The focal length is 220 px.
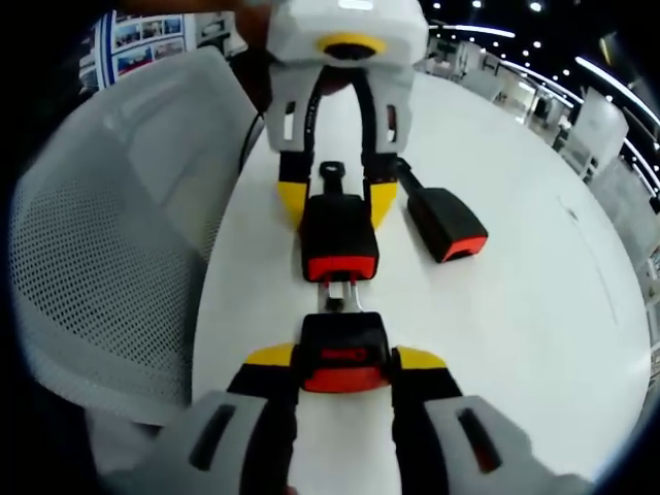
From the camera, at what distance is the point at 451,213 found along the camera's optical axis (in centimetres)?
16.6

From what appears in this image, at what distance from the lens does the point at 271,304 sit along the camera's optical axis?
147 millimetres

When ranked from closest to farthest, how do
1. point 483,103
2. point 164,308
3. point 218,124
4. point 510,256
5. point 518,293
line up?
point 164,308 → point 518,293 → point 510,256 → point 218,124 → point 483,103

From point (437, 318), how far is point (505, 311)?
74 millimetres

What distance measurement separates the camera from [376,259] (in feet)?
0.465

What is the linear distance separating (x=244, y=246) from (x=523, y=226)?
32.9 cm

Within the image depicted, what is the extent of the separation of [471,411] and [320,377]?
78mm

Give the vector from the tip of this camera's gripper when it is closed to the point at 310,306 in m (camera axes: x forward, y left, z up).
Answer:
(0.022, 0.022, 0.024)

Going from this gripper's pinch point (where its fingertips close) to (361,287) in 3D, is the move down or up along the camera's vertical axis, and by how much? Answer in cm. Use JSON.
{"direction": "up", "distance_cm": 3.7}

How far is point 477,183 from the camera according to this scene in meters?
0.252

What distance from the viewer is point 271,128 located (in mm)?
124

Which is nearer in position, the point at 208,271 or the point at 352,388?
the point at 352,388

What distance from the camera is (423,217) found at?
0.581 ft

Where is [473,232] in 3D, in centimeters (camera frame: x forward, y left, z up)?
(15.3, -11.2, 1.7)

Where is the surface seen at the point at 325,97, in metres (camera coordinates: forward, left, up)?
(0.440, 0.029, 0.385)

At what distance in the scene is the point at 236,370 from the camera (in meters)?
0.118

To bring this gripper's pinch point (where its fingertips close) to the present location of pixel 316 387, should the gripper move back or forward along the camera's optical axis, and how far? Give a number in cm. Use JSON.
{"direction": "back", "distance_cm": 2.4}

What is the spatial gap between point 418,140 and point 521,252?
0.235m

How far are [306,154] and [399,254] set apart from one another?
107 mm

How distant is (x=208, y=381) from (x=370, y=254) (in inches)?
5.57

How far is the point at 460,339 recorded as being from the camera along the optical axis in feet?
0.439

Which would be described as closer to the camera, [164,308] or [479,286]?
[164,308]

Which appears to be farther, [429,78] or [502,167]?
[429,78]

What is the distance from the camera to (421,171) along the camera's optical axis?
0.252 m

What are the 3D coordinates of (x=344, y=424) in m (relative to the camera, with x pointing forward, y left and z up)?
(0.102, -0.005, -0.104)

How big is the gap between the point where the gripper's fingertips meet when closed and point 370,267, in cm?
5.8

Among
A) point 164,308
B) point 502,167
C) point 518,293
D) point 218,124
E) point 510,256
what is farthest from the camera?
point 502,167
